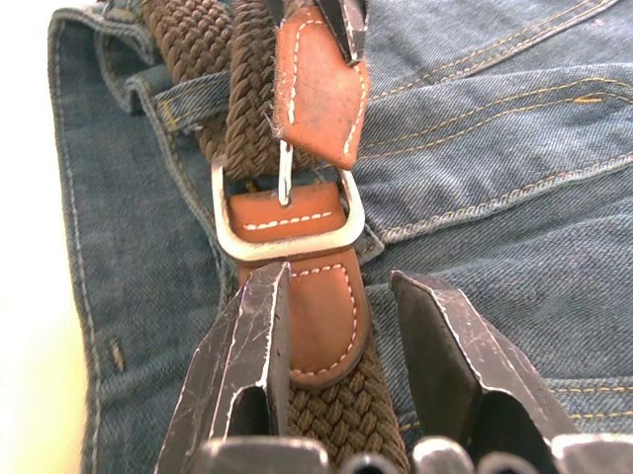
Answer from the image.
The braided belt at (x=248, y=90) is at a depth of 113 mm.
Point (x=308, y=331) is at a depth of 99 mm.
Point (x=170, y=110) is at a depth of 123 mm.
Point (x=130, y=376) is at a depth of 101 mm.
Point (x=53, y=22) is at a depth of 148 mm.
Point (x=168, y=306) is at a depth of 113 mm.
